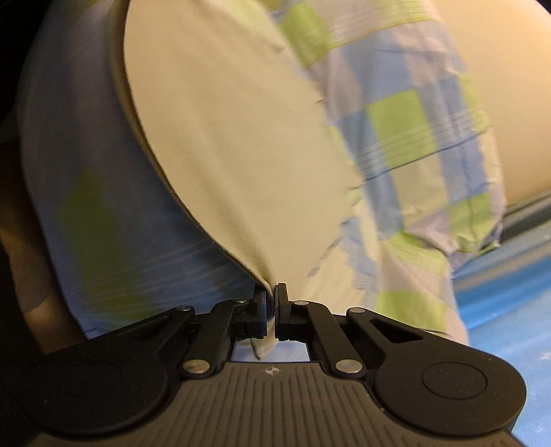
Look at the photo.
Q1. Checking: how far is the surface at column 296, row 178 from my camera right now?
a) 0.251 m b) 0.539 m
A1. a

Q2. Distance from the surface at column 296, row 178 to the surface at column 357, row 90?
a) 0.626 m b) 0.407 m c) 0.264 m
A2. b

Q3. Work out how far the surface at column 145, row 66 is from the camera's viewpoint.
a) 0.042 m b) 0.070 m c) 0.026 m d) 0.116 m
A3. d

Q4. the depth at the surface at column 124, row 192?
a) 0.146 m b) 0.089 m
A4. a

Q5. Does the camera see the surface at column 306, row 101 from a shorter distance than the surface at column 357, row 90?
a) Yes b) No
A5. a

